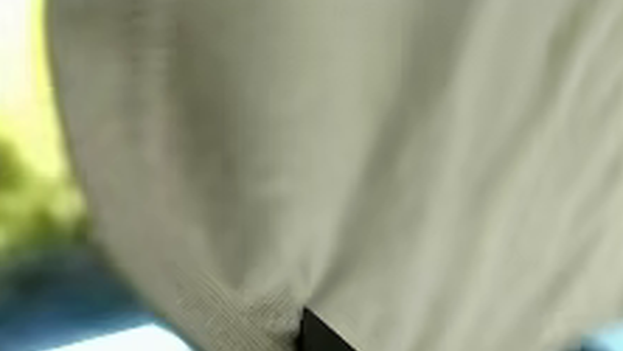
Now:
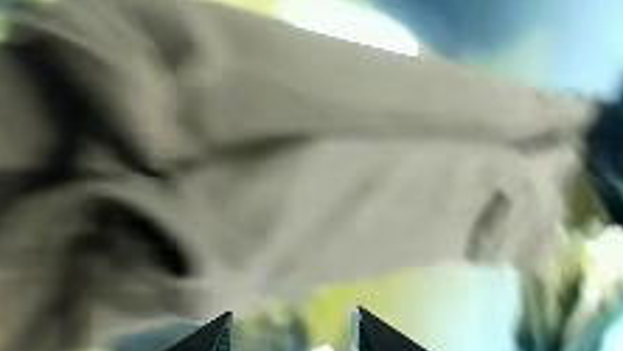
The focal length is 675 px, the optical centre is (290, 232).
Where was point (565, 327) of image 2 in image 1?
out of view
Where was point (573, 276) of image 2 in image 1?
out of view
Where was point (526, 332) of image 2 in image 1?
out of view
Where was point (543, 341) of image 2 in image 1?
out of view
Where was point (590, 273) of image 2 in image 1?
out of view
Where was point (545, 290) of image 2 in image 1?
out of view
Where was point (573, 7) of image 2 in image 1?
out of view
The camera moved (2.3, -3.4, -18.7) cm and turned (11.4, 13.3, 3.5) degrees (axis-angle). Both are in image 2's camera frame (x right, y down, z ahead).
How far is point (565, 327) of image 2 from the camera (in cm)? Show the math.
Match in image 1: out of view, so can't triangulate
Estimated depth ~ 105.0 cm
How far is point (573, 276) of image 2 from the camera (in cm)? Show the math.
Match in image 1: out of view, so can't triangulate
Estimated depth ~ 102.9 cm
